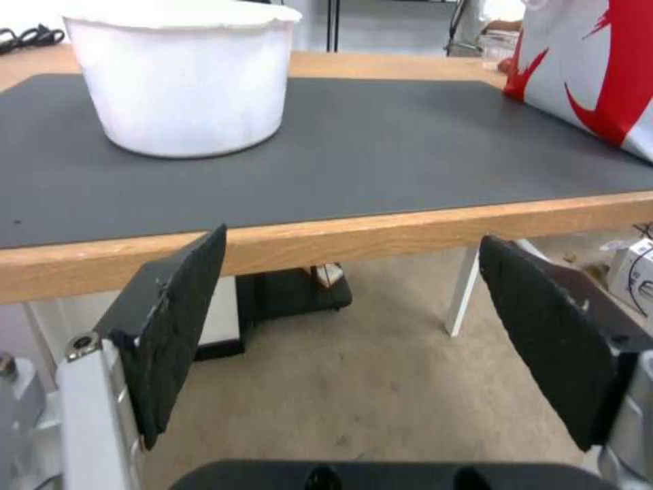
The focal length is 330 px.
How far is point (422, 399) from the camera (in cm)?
106.3
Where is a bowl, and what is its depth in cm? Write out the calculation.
Location: (184, 82)
Endpoints: (84, 78), (286, 78)
Size in pixels = 286 - 84 = 202 px
Actual size ≈ 18.1 cm
Distance from the camera = focal length · actual size / size in pixels = 330 · 18.1 / 202 = 29.6 cm
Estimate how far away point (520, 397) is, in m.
1.087
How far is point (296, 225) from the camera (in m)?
0.250
